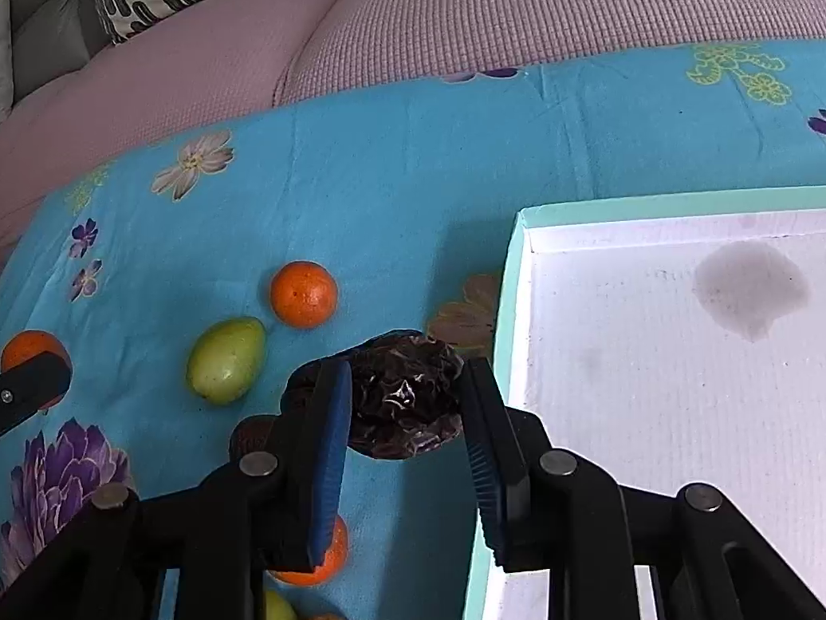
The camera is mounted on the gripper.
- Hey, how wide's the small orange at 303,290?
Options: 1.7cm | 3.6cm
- 3.6cm
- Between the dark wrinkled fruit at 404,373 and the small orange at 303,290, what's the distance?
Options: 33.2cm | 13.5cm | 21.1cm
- 13.5cm
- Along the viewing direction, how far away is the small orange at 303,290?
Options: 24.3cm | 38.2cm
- 24.3cm
